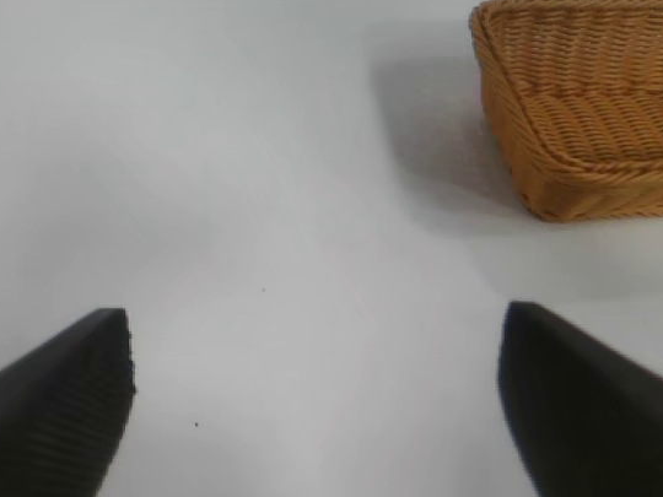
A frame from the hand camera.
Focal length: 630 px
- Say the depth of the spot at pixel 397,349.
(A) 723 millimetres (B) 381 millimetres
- (B) 381 millimetres
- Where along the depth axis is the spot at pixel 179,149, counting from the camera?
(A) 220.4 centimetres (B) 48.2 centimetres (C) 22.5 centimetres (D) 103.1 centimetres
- (B) 48.2 centimetres
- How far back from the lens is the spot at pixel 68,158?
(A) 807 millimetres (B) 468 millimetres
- (B) 468 millimetres
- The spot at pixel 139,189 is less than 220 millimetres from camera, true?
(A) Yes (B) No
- (B) No
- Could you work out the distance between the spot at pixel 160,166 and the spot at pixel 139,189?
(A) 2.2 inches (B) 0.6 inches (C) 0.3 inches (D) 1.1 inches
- (D) 1.1 inches
